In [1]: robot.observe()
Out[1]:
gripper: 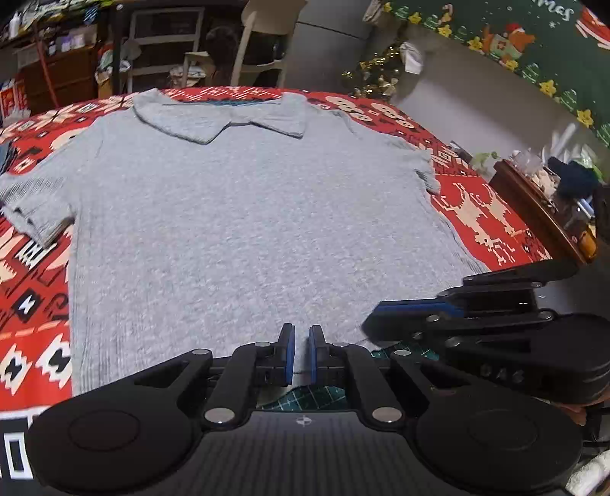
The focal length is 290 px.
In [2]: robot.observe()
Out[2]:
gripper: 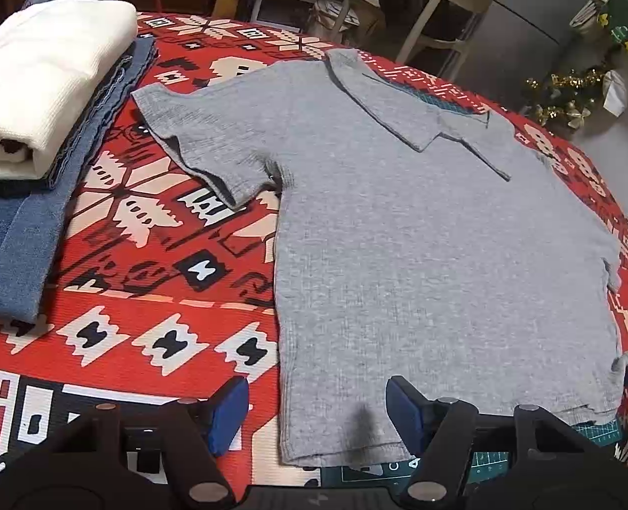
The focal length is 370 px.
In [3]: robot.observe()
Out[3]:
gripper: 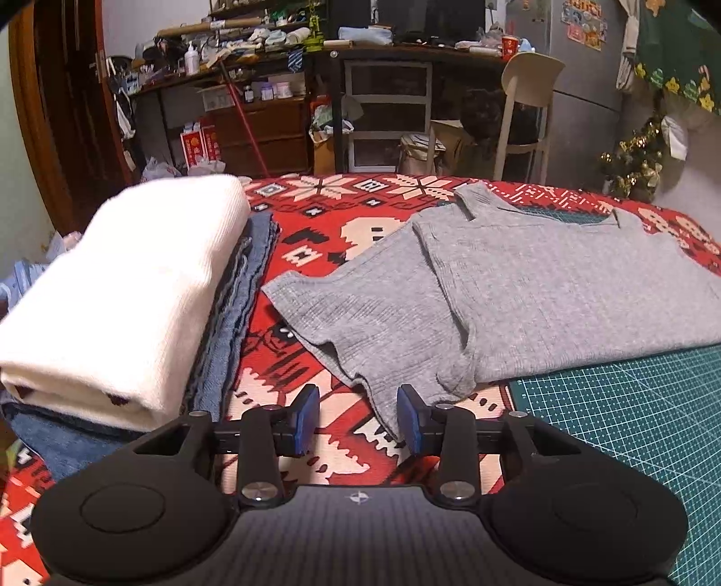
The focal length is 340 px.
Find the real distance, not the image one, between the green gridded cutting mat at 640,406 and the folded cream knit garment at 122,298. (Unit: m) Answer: Straight line: 0.322 m.
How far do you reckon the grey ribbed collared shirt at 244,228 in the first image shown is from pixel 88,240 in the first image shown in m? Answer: Roughly 0.126 m.
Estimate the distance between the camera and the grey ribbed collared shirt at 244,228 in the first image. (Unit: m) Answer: Its depth is about 0.218 m.
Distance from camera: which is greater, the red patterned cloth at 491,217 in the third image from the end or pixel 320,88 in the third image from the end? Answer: It's pixel 320,88 in the third image from the end.
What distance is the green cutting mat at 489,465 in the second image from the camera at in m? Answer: 0.184 m or so.
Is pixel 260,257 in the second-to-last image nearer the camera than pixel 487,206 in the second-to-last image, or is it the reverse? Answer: Pixel 260,257 in the second-to-last image is closer to the camera.
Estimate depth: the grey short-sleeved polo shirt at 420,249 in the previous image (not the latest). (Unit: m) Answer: 0.266 m from the camera.
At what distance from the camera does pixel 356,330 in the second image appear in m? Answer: Depth: 0.210 m.
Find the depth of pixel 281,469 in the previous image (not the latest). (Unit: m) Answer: I'd say 0.156 m.
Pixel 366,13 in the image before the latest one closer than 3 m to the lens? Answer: yes
